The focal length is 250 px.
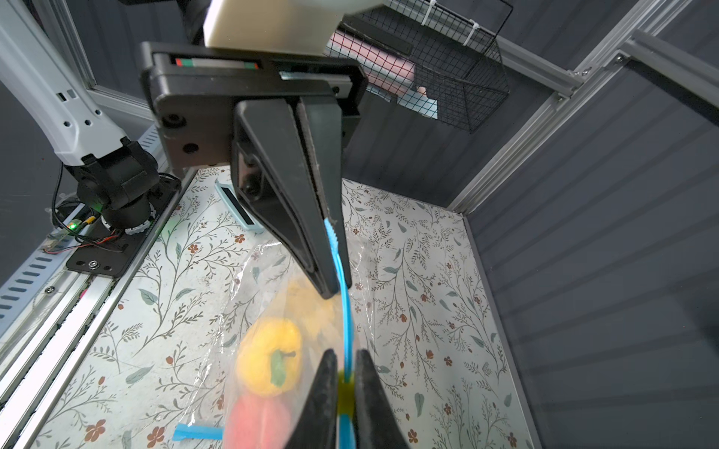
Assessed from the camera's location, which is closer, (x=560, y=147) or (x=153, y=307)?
(x=153, y=307)

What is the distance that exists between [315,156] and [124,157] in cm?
38.2

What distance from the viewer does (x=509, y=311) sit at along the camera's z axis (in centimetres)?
58.3

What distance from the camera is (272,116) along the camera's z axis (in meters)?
0.098

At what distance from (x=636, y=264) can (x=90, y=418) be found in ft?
2.558

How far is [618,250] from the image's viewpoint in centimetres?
42.1

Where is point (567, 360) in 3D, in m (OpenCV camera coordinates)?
(0.396, 0.235, 0.453)

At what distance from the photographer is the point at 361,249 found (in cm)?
55.5

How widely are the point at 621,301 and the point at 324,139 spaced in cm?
55.9

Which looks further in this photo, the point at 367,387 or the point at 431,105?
the point at 431,105

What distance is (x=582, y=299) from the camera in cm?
45.3

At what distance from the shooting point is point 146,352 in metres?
0.344

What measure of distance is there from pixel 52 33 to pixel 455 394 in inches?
38.76

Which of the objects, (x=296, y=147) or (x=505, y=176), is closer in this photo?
(x=296, y=147)

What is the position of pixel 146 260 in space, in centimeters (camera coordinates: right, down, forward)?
(-32.8, 6.2, 41.0)

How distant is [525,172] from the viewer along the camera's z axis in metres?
0.631

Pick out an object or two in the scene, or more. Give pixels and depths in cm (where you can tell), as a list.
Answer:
- blue zipper strip (346, 323)
- yellow slider (345, 388): 8.2 cm

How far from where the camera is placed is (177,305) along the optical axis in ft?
1.273
